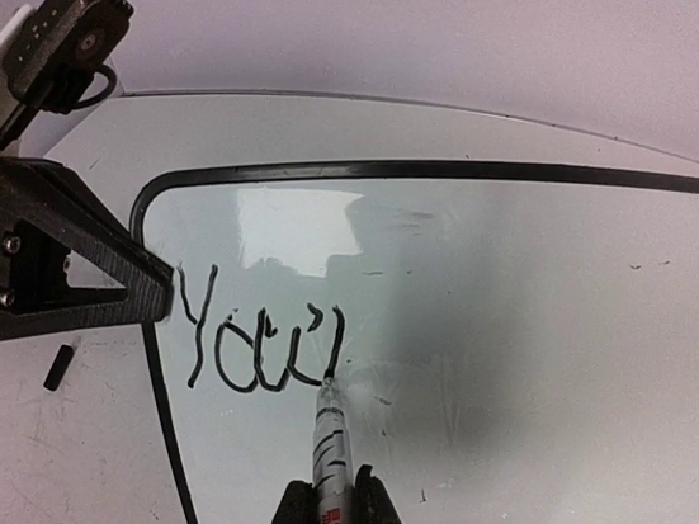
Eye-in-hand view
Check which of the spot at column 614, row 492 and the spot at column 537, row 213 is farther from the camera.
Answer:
The spot at column 614, row 492
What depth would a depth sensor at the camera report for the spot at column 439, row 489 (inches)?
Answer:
6.1 inches
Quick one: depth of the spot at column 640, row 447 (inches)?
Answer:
5.6 inches
